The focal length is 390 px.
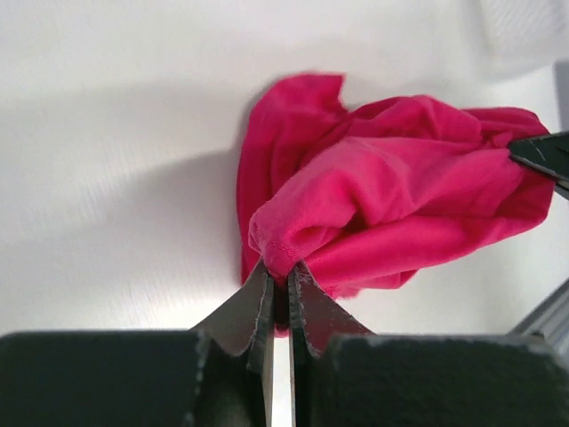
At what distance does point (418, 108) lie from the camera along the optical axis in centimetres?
29.1

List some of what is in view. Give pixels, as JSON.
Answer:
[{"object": "cloth", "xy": [388, 200]}]

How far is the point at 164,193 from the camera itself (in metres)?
0.268

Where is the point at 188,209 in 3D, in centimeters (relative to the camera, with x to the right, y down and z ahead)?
(-7.0, -0.3, 27.7)

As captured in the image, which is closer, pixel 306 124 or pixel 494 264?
pixel 306 124

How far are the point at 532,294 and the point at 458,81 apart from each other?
34.7 cm

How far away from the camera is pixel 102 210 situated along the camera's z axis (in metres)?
0.246

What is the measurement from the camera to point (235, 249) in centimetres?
29.8

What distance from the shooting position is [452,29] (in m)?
0.439

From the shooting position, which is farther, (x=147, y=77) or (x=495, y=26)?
(x=495, y=26)

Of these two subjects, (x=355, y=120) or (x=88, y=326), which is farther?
(x=355, y=120)

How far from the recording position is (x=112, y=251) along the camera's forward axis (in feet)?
0.818

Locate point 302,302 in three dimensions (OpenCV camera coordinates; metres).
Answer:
(0.004, 0.022, 0.096)

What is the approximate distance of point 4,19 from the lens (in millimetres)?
218

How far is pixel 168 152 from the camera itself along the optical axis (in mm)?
269

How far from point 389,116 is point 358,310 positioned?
18.3 cm

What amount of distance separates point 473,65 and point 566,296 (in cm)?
41.8

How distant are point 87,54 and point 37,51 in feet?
0.088
